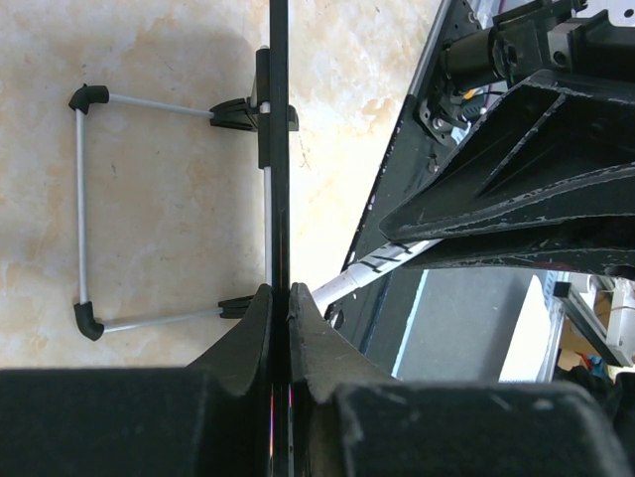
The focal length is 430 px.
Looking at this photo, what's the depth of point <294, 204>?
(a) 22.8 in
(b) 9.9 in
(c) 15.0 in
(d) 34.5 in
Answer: (c) 15.0 in
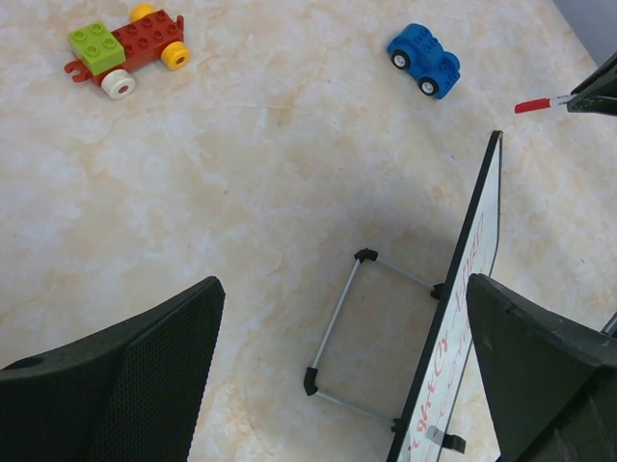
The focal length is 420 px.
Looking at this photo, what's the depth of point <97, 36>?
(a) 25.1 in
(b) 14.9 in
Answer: (b) 14.9 in
